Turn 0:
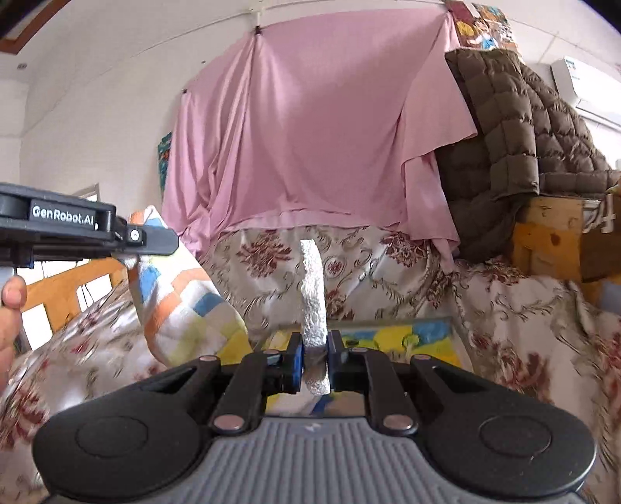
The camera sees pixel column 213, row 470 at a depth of 4.0 cm.
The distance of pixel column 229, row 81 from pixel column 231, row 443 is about 136.8 cm.
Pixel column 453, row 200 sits 73.0 cm from the camera.
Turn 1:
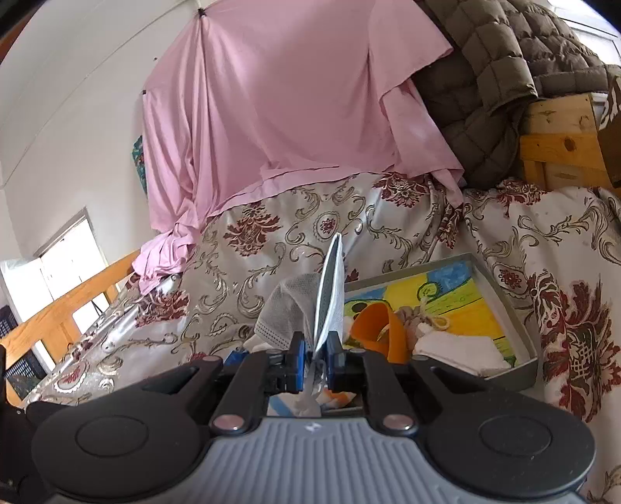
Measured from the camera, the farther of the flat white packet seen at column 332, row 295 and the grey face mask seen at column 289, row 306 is the grey face mask.
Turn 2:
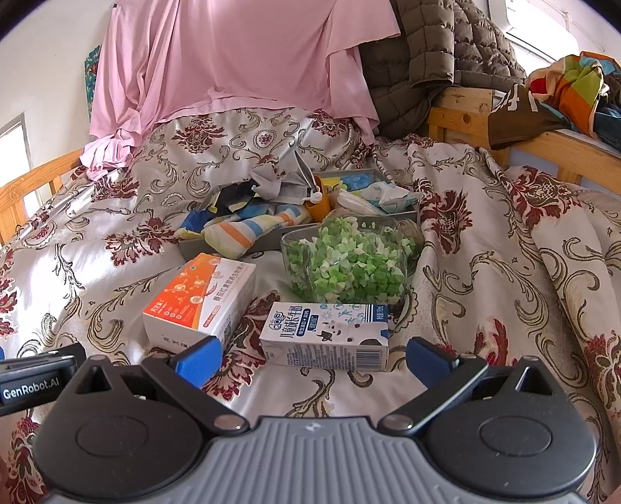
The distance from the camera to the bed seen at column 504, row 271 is 26.9 cm.
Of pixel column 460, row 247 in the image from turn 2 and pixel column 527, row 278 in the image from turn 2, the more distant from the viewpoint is pixel column 460, row 247 in the image from turn 2.
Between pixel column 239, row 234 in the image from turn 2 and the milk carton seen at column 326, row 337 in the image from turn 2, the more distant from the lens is pixel column 239, row 234 in the image from turn 2.
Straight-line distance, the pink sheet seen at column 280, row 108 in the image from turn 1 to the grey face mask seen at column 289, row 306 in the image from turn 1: 93.9 cm.
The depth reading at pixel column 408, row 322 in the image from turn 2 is 26.1 cm.
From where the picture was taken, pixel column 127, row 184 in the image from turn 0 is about 124.9 cm away.
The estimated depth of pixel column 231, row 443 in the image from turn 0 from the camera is 4.9 cm.
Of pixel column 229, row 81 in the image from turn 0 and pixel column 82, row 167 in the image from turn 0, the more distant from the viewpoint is pixel column 82, row 167 in the image from turn 0.
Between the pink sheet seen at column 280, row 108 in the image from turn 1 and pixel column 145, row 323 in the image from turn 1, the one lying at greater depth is the pink sheet seen at column 280, row 108 in the image from turn 1.
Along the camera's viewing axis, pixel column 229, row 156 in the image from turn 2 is 65.5 cm out.
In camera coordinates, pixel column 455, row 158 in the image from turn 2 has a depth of 51.2 cm.
